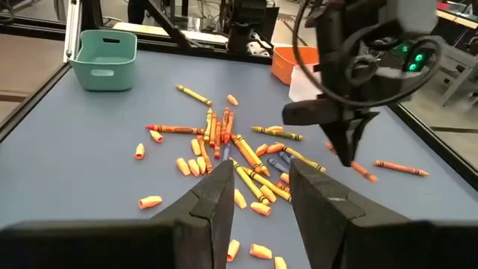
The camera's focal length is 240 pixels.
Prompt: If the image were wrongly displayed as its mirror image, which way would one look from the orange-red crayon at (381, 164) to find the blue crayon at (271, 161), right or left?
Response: right

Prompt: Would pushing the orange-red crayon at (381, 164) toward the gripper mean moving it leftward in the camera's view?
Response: yes

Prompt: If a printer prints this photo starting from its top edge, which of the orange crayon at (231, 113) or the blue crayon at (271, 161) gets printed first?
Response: the orange crayon

